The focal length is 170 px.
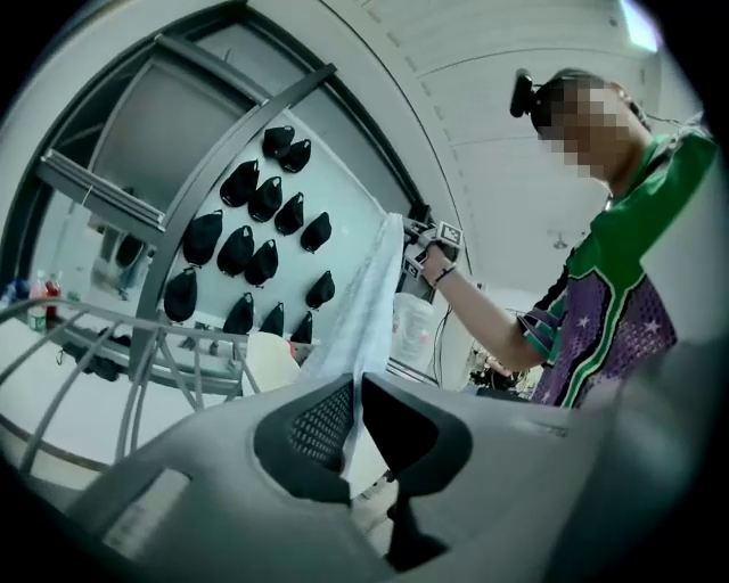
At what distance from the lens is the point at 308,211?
0.997 meters

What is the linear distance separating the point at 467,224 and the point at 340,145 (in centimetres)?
203.8

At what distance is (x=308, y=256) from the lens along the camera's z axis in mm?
1060

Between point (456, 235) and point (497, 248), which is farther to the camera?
point (497, 248)

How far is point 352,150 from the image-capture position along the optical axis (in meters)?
1.212

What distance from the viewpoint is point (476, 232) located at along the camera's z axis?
2.369 meters

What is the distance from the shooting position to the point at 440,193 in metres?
1.678

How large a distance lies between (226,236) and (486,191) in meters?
2.518

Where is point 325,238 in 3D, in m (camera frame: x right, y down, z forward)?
(-0.209, -0.297, 1.011)

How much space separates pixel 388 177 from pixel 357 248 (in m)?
0.912

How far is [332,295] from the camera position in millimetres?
1109

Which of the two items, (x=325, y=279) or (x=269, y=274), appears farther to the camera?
(x=325, y=279)

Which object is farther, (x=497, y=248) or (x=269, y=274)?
(x=497, y=248)

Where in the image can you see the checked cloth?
(367, 302)

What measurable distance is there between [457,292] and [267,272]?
83.2 cm

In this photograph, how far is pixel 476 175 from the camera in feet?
4.936

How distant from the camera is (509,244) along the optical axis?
2204mm

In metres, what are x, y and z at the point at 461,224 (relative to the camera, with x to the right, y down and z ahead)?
(1.410, -0.866, 2.100)
